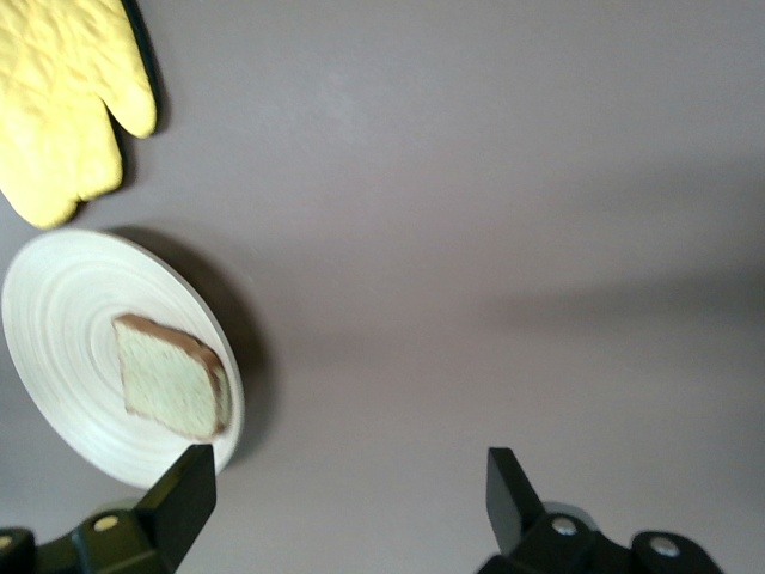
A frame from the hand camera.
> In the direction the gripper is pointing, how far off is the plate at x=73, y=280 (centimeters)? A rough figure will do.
~32cm
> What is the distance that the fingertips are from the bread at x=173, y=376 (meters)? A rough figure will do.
~0.34m
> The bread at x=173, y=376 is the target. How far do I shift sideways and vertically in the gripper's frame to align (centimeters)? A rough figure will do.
left by 19cm, down by 6cm
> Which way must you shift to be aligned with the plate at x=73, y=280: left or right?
left
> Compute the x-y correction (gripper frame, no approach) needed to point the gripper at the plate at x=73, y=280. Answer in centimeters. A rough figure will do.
left by 31cm, up by 3cm
